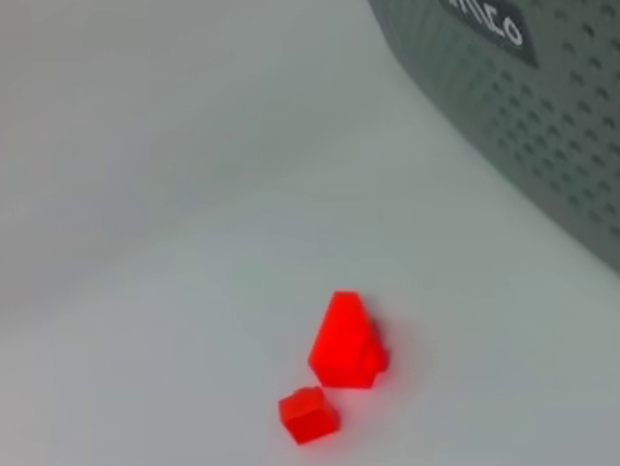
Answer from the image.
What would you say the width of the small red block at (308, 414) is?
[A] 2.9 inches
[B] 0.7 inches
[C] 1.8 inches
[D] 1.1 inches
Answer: [B]
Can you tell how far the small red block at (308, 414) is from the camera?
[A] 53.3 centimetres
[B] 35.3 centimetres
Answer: [B]
